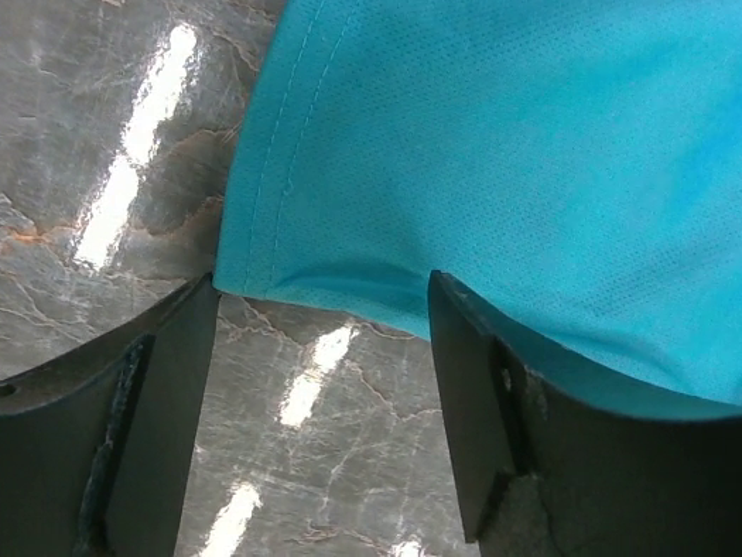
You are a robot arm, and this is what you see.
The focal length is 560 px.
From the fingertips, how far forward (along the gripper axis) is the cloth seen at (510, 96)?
3.7 cm
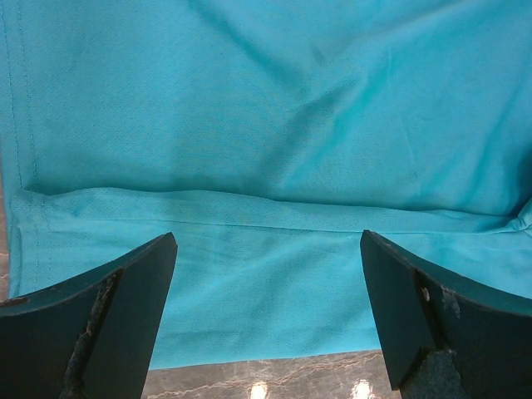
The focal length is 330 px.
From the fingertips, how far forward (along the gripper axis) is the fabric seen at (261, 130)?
9.9 cm
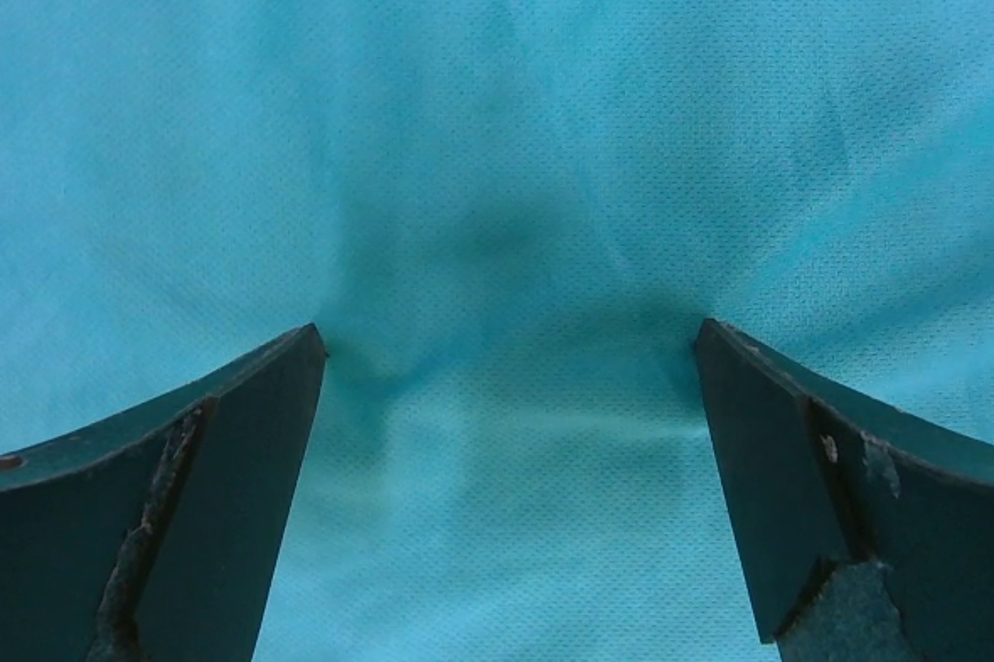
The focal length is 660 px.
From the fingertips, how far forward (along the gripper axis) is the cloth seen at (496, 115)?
3.9 cm
